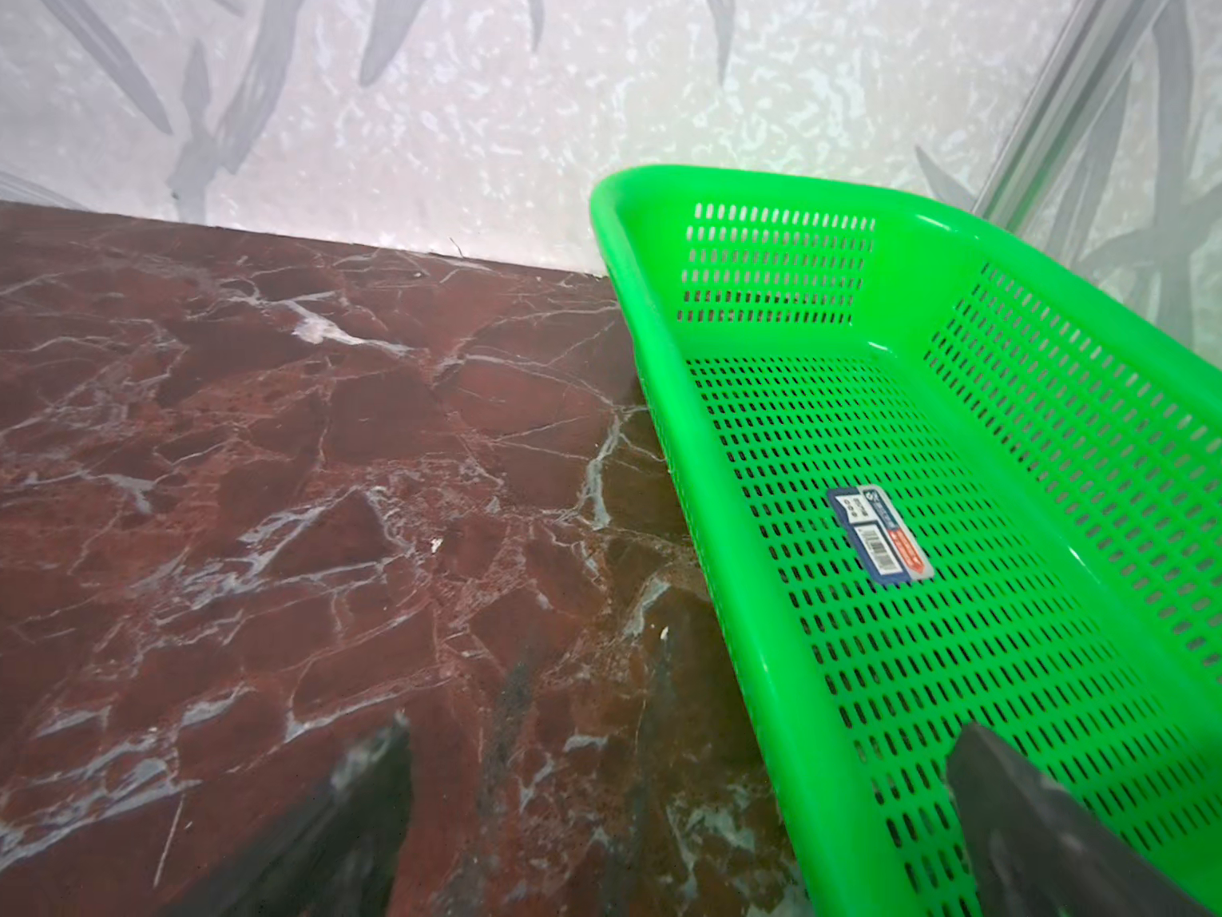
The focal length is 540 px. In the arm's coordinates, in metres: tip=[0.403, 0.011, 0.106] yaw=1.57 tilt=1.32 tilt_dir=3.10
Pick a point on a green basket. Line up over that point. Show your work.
Green basket: at (755, 688)
Spot straight below the gripper: (622, 892)
Gap right in the image ≈ 0.018 m
Gap up in the image ≈ 0.012 m
Image right, in the arm's axes = (cos(yaw), sin(yaw)) = (cos(1.57), sin(1.57)) = (0.001, 1.000)
Image up, in the arm's axes = (-sin(yaw), cos(yaw)) = (-1.000, 0.001)
Move = gap right · image right + gap up · image up = 0.018 · (0.001, 1.000) + 0.012 · (-1.000, 0.001) = (-0.012, 0.018) m
Target = tip + move = (0.403, 0.011) + (-0.012, 0.018) = (0.391, 0.029) m
Distance to move = √((-0.012)² + 0.018²) = 0.022 m
Lined up already (within 0.02 m)? 0.022 ≥ 0.02, so no
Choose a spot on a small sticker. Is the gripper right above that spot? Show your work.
Small sticker: at (882, 536)
Spot straight below the gripper: (622, 892)
Gap right in the image ≈ 0.120 m
Gap up in the image ≈ 0.133 m
Image right, in the arm's axes = (cos(yaw), sin(yaw)) = (cos(1.57), sin(1.57)) = (0.001, 1.000)
Image up, in the arm's axes = (-sin(yaw), cos(yaw)) = (-1.000, 0.001)
Move = gap right · image right + gap up · image up = 0.120 · (0.001, 1.000) + 0.133 · (-1.000, 0.001) = (-0.133, 0.120) m
Target = tip + move = (0.403, 0.011) + (-0.133, 0.120) = (0.270, 0.131) m
Distance to move = √((-0.133)² + 0.120²) = 0.179 m
Lined up (within 0.02 m)? 0.179 ≥ 0.02, so no
